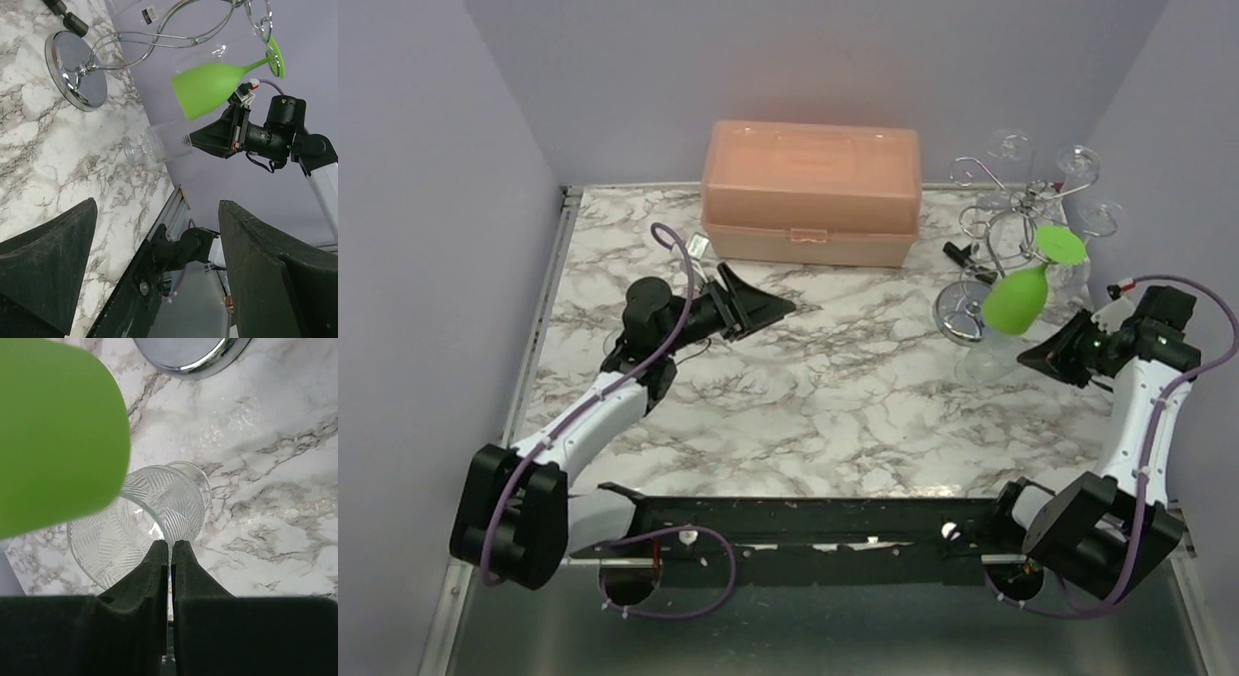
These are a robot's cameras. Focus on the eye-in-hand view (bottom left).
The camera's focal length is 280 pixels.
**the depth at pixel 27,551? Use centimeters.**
Somewhere near 73.5 centimeters.

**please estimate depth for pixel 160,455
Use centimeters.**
Its depth is about 34.2 centimeters.

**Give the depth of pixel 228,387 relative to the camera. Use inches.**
I'd estimate 10.2 inches.

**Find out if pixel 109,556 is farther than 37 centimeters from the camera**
no

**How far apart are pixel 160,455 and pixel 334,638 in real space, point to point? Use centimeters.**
Roughly 32.3 centimeters in a straight line.

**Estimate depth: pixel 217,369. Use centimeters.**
Maybe 25.4 centimeters.

